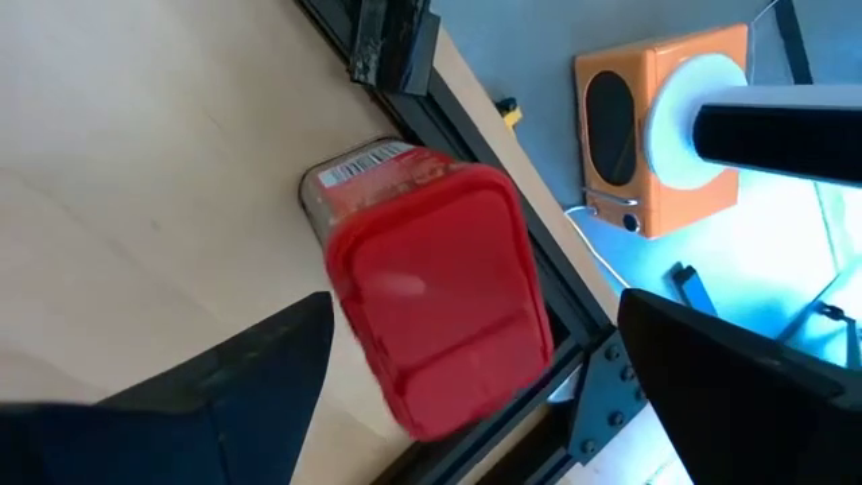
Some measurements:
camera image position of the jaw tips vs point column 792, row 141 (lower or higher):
Lower.
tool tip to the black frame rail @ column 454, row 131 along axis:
2.7 inches.
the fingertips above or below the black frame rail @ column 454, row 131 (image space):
Below.
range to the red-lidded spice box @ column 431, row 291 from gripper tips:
0.6 inches.
